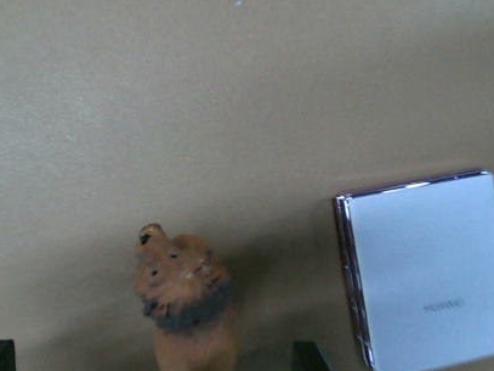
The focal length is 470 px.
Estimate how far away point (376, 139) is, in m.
0.217
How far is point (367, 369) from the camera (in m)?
0.216
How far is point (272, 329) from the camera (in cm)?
21.4
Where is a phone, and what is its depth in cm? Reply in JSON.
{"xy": [421, 242], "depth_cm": 19.6}
